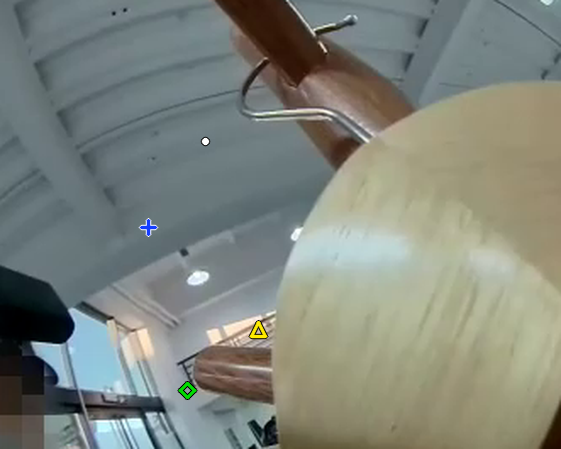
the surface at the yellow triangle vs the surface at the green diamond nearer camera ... the surface at the green diamond
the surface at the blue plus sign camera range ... 1.45 m
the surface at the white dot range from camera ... 1.46 m
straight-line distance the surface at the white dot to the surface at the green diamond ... 5.49 m
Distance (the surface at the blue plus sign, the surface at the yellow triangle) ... 5.10 m
